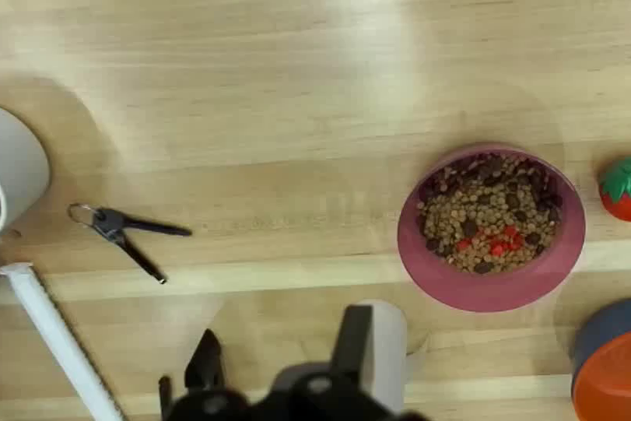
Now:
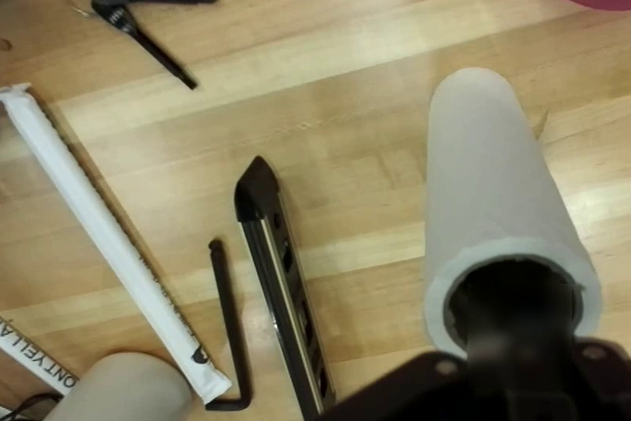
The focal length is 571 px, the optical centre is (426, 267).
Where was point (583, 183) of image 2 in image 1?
[451, 377]
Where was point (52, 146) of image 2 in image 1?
[41, 304]
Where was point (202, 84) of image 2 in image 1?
[171, 280]
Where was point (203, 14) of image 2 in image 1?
[179, 239]
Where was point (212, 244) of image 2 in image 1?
[162, 380]
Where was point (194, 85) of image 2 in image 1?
[163, 280]
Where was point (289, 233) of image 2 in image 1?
[224, 381]
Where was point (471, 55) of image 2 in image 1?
[376, 292]
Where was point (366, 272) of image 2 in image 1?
hidden
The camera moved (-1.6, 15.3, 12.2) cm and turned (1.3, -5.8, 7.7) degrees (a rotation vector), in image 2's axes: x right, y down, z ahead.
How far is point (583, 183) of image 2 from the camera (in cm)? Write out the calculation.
Match in image 1: (451, 377)
Lens distortion: small
Without the rotation = (451, 377) rotated by (-1.3, 5.8, -7.7) degrees = (525, 383)
Parallax in y = 383 - 183 = 200 px
Pixels from centre = 383 - 267 = 116 px
Depth = (focal length * move down - pixels from centre * move ahead) / parallax = (571 * 15.3 - 116 * 12.2) / 200 = (8736.3 - 1415.2) / 200 = 7321.1 / 200 = 36.6 cm
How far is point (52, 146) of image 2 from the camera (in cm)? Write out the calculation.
Match in image 1: (41, 304)
Lens distortion: small
Without the rotation = (41, 304) rotated by (-1.3, 5.8, -7.7) degrees = (128, 359)
Parallax in y = 359 - 146 = 213 px
Pixels from centre = 359 - 267 = 92 px
Depth = (focal length * move down - pixels from centre * move ahead) / parallax = (571 * 15.3 - 92 * 12.2) / 213 = (8736.3 - 1122.4) / 213 = 7613.9 / 213 = 35.7 cm
